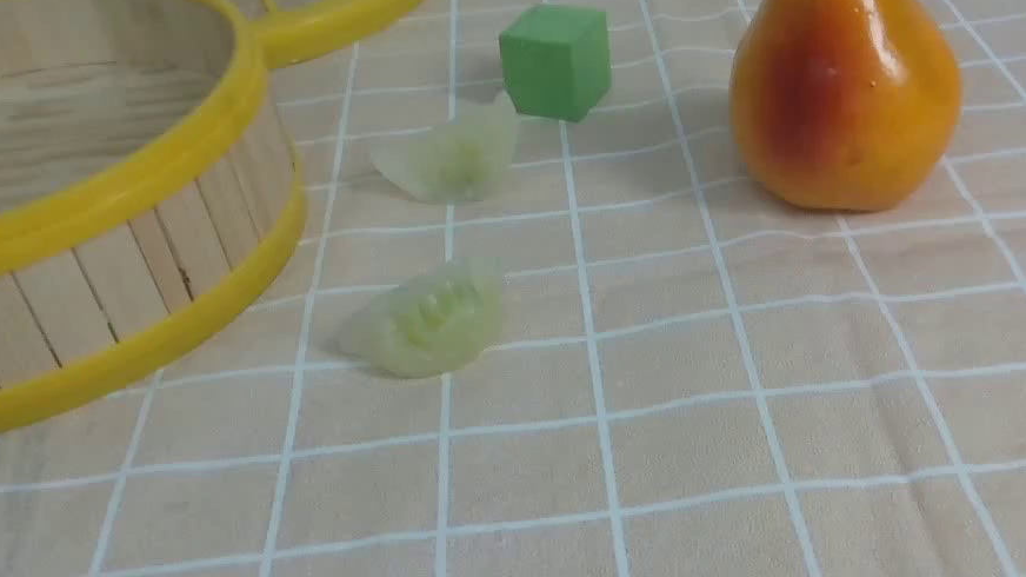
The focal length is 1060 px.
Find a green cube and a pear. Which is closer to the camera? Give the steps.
Green cube: at (555, 58), depth ~ 44.9 cm
Pear: at (843, 99), depth ~ 35.8 cm
Depths: 35.8 < 44.9
Answer: pear
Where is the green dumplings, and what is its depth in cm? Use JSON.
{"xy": [425, 323], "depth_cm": 34.5}
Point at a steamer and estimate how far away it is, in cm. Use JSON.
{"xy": [42, 287], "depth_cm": 32.8}
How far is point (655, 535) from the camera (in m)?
0.293
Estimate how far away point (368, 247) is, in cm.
41.2
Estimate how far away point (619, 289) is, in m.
0.378
